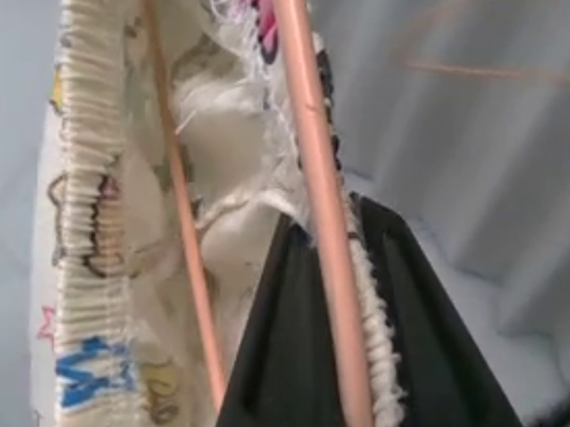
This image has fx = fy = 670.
> From this vantage point, how far off is the point at column 523, row 146, in feet? Leave out the unit.
4.3
> Where along the depth axis is the point at column 9, row 34, counting from the camera, in feet? Leave out the unit.
5.9
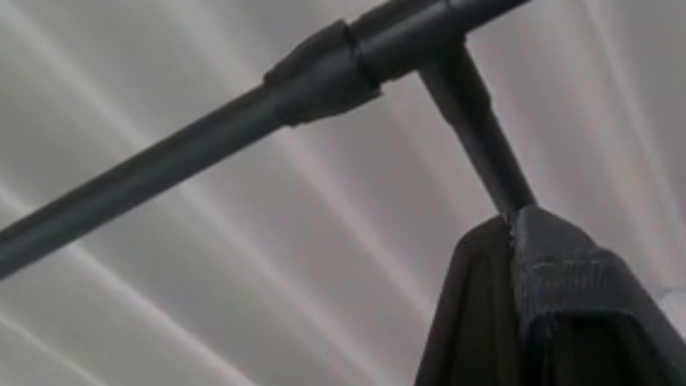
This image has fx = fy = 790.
> From this vantage point, how far off is the point at column 351, row 54, in feet? Leave out the unit.
1.1
> Where along the depth axis is the point at column 609, row 232, counting from the camera, in feet? Leave out the unit.
4.2
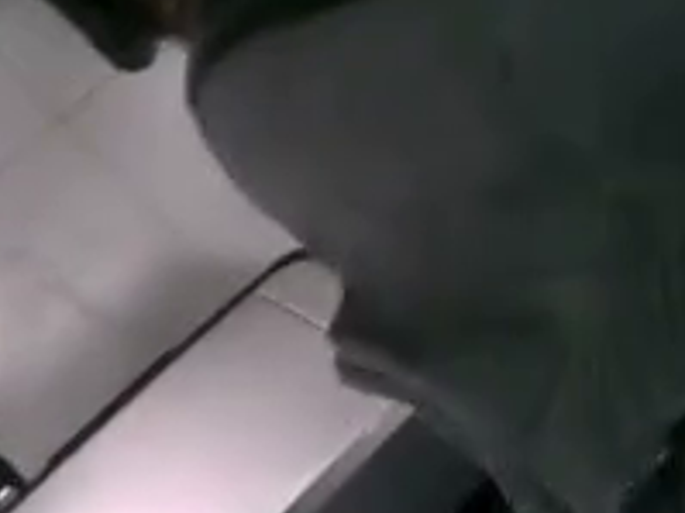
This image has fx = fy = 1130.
> From this vantage point, how far off is the point at column 142, row 290, in feet? Leave out the unit.
2.7
> Where along the depth axis is the point at column 132, row 366, counting from the camera, in feet? Leave out the unit.
2.6
